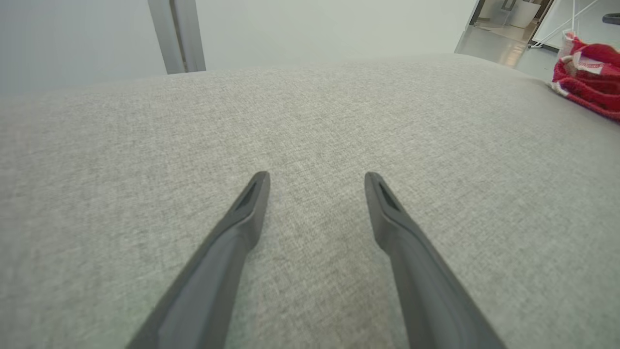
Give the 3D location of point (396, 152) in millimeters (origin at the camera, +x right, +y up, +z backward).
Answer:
(53, 9, -144)

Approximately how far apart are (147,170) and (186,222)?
3.9 cm

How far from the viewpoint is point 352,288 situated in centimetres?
8.2

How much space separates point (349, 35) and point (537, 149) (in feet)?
1.87

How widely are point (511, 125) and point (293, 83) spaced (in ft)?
0.63

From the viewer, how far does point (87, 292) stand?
71 millimetres

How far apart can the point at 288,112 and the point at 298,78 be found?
2.88 inches

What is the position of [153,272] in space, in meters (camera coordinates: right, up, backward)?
(-0.052, -0.035, -0.078)

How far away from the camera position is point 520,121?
20.8 centimetres

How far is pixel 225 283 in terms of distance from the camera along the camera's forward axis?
65mm

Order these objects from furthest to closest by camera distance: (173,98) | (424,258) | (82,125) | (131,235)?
(173,98) > (82,125) > (131,235) > (424,258)

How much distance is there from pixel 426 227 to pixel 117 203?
13.3 cm

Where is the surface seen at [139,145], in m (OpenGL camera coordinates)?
(-0.091, 0.012, -0.125)

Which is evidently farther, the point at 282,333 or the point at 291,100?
the point at 291,100

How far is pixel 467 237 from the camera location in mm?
104

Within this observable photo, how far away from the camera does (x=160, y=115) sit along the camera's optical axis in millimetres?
150

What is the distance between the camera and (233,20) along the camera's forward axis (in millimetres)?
466

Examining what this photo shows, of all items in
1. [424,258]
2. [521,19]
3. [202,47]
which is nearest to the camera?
[424,258]

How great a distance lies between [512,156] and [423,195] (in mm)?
95

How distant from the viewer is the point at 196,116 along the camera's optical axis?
152 millimetres

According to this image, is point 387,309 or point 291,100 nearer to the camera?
point 387,309

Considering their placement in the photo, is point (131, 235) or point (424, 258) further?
point (131, 235)

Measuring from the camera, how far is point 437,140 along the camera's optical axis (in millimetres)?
160
